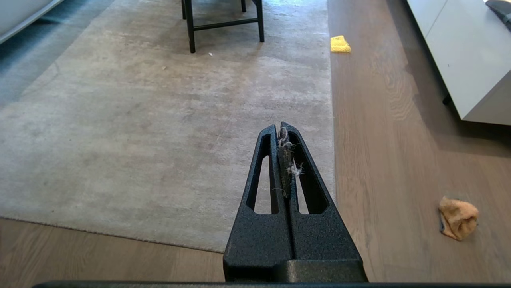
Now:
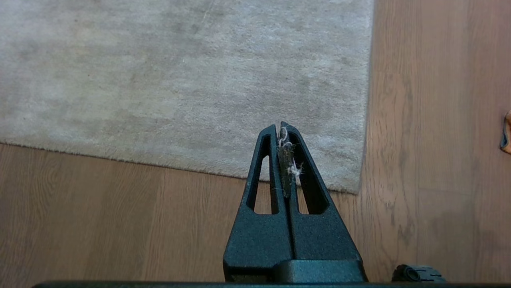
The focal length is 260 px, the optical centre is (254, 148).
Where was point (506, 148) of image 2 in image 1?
[444, 231]
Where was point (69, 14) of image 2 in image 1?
[124, 135]
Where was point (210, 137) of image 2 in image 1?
[217, 223]
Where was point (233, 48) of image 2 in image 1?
[237, 159]
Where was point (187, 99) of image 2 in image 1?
[202, 194]
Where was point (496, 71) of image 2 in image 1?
[425, 176]
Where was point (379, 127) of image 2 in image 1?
[347, 216]
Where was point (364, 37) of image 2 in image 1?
[329, 153]
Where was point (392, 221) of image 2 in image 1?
out of view
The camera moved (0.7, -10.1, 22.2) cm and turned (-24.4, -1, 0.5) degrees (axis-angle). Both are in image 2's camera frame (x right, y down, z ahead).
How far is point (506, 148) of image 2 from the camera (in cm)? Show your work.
Match in image 1: (444, 231)
Lens distortion: small
Corrected for the turn = (444, 231) rotated by (24.4, 1, -0.5) degrees = (443, 116)
Shift in x = 443 - 506 = -63 px
Pixels from centre = 443 - 254 = 189 px
Depth = (focal length × move right - pixels from centre × move ahead) / shift = (260 × 0.7 - 189 × 22.2) / (-63) = (182 - 4195.8) / (-63) = -4013.8 / (-63) = 63.7 cm
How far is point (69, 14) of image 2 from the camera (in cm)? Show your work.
Match in image 1: (124, 135)
Lens distortion: small
Corrected for the turn = (124, 135) rotated by (24.4, 1, -0.5) degrees = (114, 16)
Shift in x = 114 - 69 = 45 px
Pixels from centre = 114 - 254 = -140 px
Depth = (focal length × move right - pixels from centre × move ahead) / shift = (260 × 0.7 - (-140) × 22.2) / 45 = (182 - (-3108)) / 45 = 3290 / 45 = 73.1 cm
